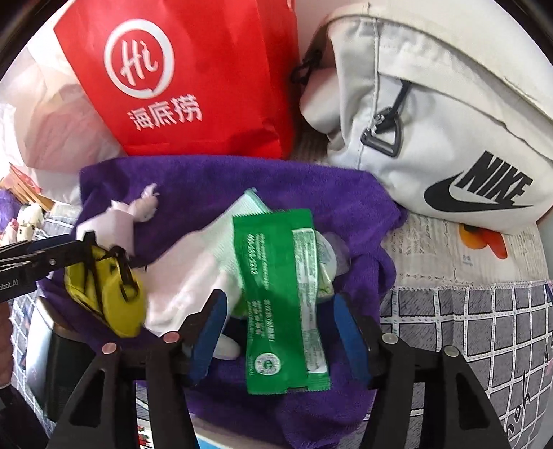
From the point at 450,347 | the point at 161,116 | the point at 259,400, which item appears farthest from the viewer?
the point at 161,116

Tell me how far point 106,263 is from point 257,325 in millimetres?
135

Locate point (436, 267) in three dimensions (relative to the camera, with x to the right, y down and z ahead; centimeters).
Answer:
(14.3, 3.7, 15.9)

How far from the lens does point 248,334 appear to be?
0.427 ft

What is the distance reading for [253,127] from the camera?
180mm

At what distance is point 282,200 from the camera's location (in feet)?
0.631

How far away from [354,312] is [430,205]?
14.3cm

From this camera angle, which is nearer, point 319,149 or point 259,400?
point 259,400

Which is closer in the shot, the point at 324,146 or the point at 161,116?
the point at 161,116

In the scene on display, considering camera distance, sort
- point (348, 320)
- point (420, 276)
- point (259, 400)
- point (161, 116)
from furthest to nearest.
point (161, 116) > point (420, 276) > point (259, 400) > point (348, 320)

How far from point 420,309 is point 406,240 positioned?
65 mm

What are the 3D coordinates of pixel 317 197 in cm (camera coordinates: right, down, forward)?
(3.3, -2.3, 18.0)

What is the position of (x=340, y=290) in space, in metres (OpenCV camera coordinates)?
(0.042, 0.043, 0.138)

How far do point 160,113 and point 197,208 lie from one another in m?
0.106

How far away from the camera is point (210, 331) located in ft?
0.275

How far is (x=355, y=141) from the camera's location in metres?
0.167

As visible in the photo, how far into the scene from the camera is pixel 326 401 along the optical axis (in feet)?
0.328

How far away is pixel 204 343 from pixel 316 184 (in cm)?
14.7

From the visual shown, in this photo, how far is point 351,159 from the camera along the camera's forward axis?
17.8 centimetres

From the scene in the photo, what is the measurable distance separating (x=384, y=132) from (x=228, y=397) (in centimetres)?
22.5

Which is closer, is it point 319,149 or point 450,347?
point 450,347

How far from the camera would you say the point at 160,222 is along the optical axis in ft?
0.694

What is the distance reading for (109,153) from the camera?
24.4cm
